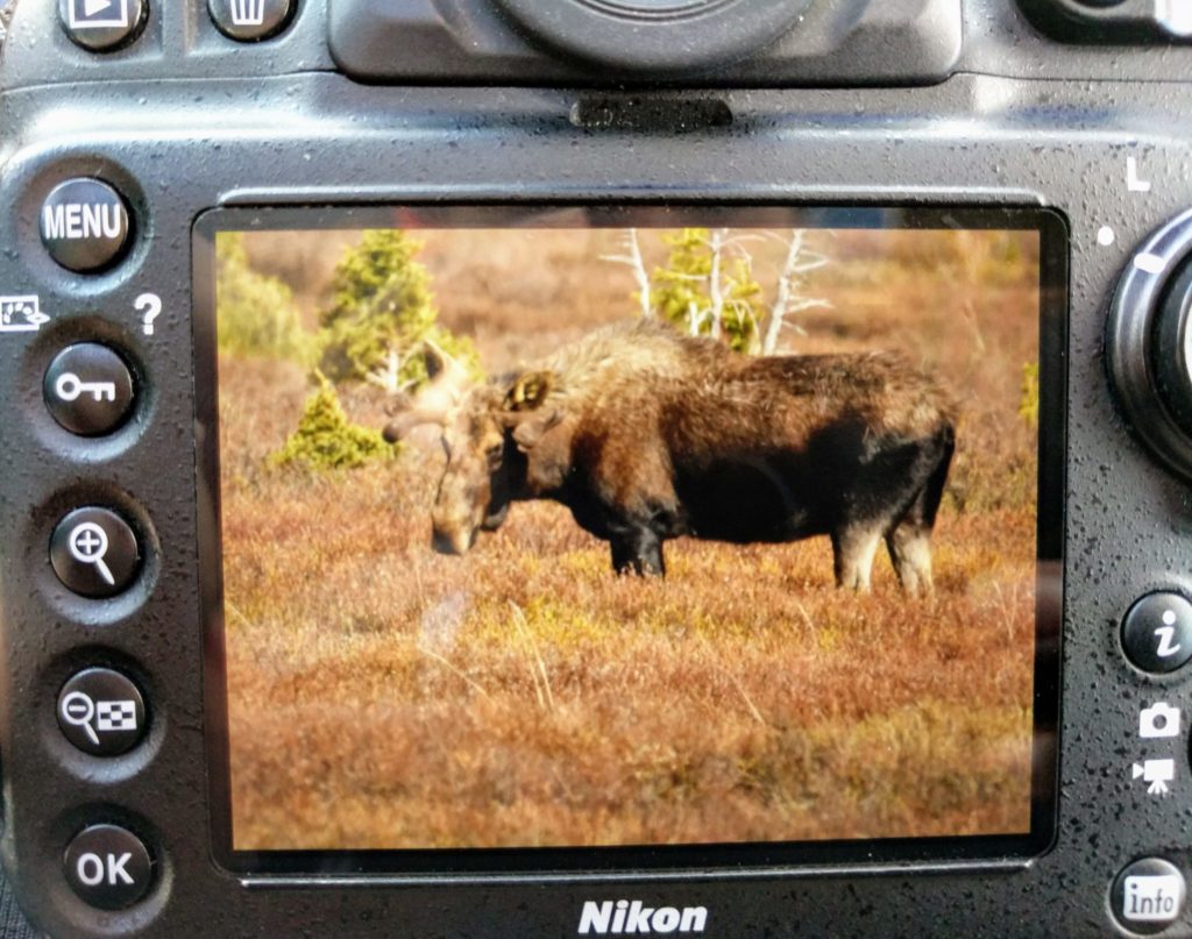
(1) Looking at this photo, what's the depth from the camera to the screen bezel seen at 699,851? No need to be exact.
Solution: 176 mm from the camera.
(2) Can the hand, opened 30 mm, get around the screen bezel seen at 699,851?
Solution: No.
